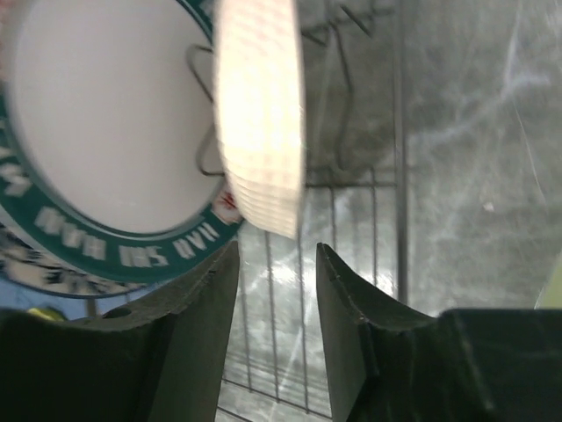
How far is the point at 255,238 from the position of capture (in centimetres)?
31.9

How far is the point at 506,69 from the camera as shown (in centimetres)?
20.4

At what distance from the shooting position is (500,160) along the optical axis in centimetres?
21.2

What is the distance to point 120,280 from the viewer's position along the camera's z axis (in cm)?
17.5

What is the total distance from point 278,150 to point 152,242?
0.385ft

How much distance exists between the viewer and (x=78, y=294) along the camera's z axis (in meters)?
0.177

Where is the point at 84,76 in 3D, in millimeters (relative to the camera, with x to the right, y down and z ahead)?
(-101, -66, 171)

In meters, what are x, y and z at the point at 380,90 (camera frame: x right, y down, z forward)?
(0.066, -0.083, 0.243)

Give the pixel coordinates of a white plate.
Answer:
(97, 115)

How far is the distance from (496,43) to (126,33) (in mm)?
214

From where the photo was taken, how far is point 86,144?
6.79 inches

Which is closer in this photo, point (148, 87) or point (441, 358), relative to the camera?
point (441, 358)

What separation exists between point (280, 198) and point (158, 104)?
111mm

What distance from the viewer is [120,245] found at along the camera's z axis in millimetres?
185

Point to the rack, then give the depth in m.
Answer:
(400, 175), 0.244 m

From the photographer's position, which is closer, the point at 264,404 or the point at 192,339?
the point at 192,339

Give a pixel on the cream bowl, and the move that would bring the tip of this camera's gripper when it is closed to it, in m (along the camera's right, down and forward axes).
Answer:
[259,115], offset (-0.005, -0.052, -0.025)

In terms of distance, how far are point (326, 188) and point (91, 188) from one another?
0.541 feet

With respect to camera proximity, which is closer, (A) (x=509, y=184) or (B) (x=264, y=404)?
(A) (x=509, y=184)

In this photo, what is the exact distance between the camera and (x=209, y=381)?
96mm
